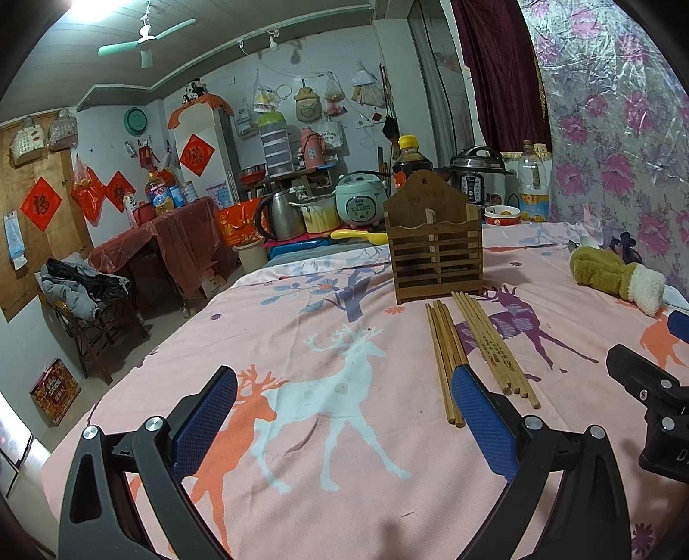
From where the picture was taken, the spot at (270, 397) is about 0.249 metres away.
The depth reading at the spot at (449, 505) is 0.120 metres.
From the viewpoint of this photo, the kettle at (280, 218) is 1.084 metres away.
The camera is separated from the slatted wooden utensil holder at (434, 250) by 0.369 metres.
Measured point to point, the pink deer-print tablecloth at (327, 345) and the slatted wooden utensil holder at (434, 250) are 0.202 metres apart.
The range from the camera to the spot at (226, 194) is 2.161 metres.
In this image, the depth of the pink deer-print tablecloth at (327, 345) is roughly 0.323 metres.
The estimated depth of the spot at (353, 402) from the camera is 0.230 metres.
